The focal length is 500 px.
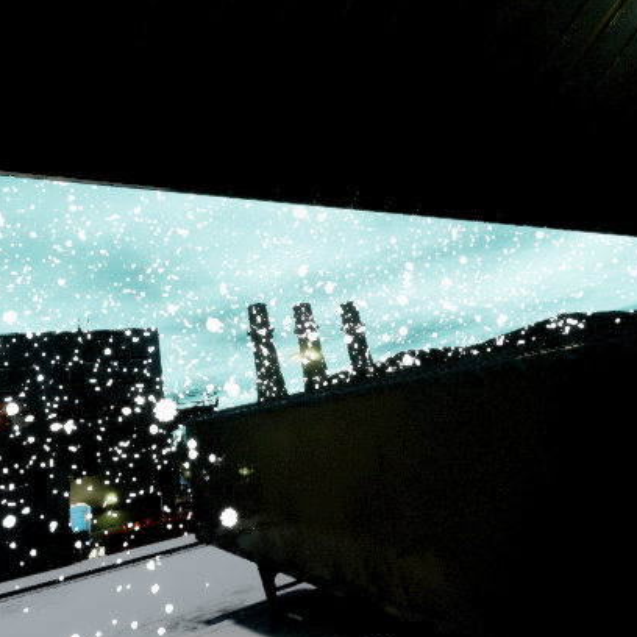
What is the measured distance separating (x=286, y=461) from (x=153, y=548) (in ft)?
69.9

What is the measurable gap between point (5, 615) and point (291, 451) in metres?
15.9

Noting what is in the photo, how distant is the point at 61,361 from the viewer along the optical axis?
36.1 metres

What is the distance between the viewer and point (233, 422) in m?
10.5

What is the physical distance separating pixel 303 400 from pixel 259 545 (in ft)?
11.0

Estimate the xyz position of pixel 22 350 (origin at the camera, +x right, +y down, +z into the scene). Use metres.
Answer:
(-21.43, 2.23, 34.88)

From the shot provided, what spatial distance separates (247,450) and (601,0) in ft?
28.5

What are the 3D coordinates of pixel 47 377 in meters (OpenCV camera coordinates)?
(-19.57, 4.12, 35.07)

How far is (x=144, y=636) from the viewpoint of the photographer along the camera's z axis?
11960mm

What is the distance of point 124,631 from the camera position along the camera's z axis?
12.7 metres

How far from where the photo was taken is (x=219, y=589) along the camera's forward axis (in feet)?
50.3

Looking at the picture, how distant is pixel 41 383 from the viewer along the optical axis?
114ft

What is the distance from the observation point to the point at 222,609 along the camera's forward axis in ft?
42.6

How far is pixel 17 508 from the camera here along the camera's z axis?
85.0 feet

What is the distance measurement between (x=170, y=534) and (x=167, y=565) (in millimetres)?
8070

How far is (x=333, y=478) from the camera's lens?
7.56 meters

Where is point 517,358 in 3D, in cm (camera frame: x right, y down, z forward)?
(185, 35, 493)

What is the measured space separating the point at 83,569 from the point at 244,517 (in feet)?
59.4
